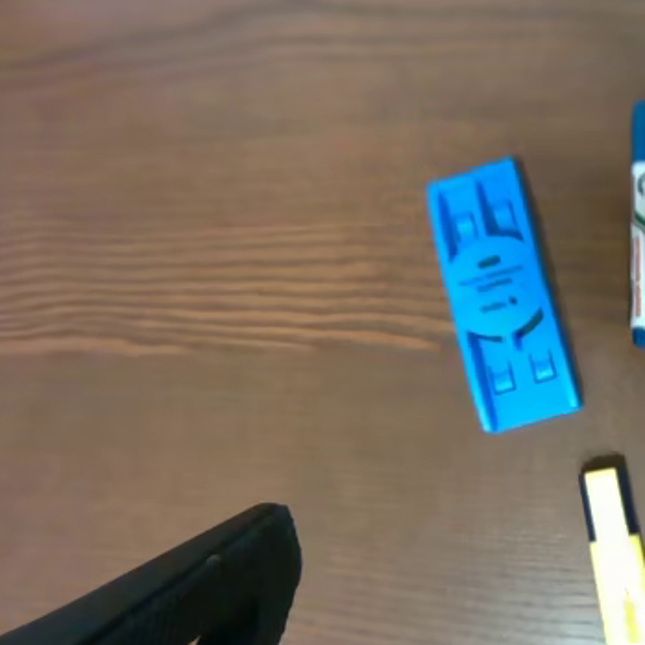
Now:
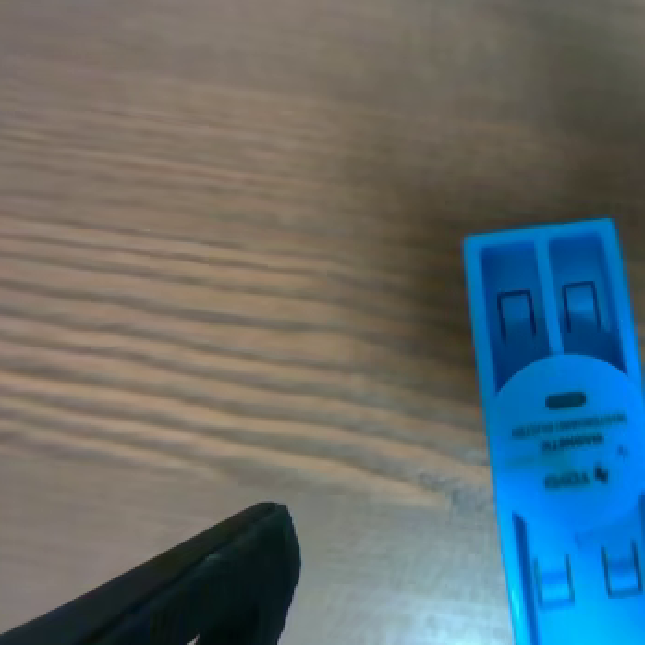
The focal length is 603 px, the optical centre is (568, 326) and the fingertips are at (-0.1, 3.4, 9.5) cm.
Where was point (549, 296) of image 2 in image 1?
[477, 208]
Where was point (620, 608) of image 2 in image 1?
[543, 389]
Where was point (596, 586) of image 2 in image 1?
[527, 377]
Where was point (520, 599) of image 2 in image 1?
[477, 386]
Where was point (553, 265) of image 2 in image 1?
[479, 191]
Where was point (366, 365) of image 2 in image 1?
[385, 274]
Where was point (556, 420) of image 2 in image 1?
[484, 273]
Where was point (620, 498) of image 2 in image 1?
[525, 313]
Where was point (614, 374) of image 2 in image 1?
[516, 243]
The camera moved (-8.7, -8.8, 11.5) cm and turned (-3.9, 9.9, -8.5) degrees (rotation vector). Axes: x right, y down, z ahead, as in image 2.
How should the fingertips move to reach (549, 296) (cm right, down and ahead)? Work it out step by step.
Match in image 1: (477, 208)
Lens distortion: small
Corrected for the turn = (477, 208) rotated by (3.9, -9.9, 8.5) degrees = (387, 138)
Shift in x = 387 - 549 = -162 px
Pixels from centre = 387 - 568 = -181 px
Depth = (focal length * move right - pixels from centre * move ahead) / shift = (603 * (-8.7) - (-181) * 11.5) / (-162) = (-5246.1 - (-2081.5)) / (-162) = -3164.6 / (-162) = 19.5 cm
Right of the camera = (x - centre x) * depth / focal length = (549 - 568) * 19.5 / 603 = -0.6 cm
Down from the camera = (y - centre y) * depth / focal length = (296 - 326) * 19.5 / 603 = -1.0 cm
From the fingertips = (right, down, depth) - fingertips = (-0.6, -1.0, 19.5) - (-0.1, 3.4, 9.5) = (-0.5, -4.4, 10.0) cm
Is that point where the fingertips would close? no
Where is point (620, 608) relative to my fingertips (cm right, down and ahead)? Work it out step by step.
Match in image 1: (543, 389)
Lens distortion: small
Corrected for the turn = (543, 389) rotated by (3.9, -9.9, 8.5) degrees = (431, 336)
Shift in y = 336 - 608 = -272 px
Pixels from centre = 336 - 326 = 10 px
Depth = (focal length * move down - pixels from centre * move ahead) / shift = (603 * (-8.8) - 10 * 11.5) / (-272) = (-5306.4 - 115) / (-272) = -5421.4 / (-272) = 19.9 cm
Right of the camera = (x - centre x) * depth / focal length = (620 - 568) * 19.9 / 603 = 1.7 cm
Down from the camera = (y - centre y) * depth / focal length = (608 - 326) * 19.9 / 603 = 9.3 cm
From the fingertips = (right, down, depth) - fingertips = (1.7, 9.3, 19.9) - (-0.1, 3.4, 9.5) = (1.8, 5.9, 10.4) cm
Is that point where the fingertips would close? no
